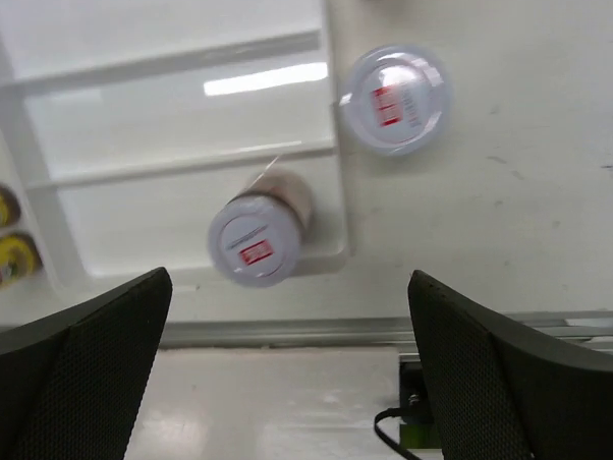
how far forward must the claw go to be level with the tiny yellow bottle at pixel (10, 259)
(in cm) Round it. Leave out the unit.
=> 13
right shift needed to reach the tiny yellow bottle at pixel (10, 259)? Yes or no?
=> no
